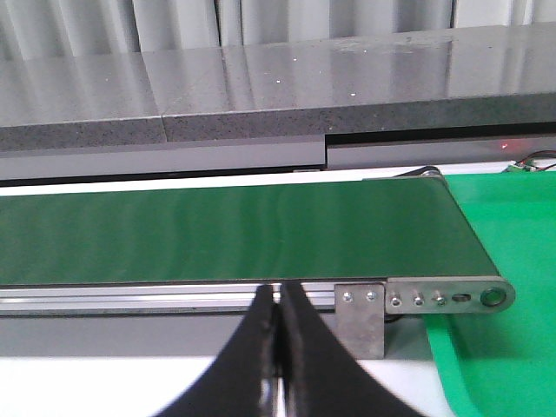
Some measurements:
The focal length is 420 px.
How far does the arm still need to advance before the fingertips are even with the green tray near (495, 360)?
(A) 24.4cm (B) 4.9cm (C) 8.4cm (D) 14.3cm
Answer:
(D)
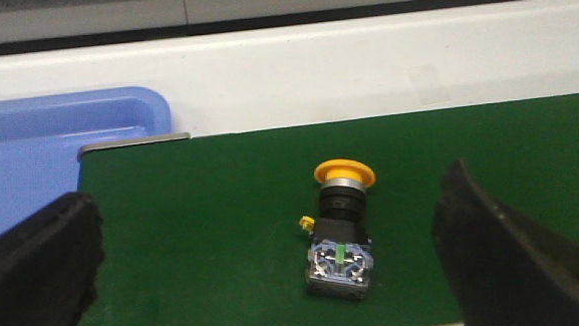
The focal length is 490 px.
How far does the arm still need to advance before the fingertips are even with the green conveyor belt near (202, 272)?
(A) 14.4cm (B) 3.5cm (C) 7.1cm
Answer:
(A)
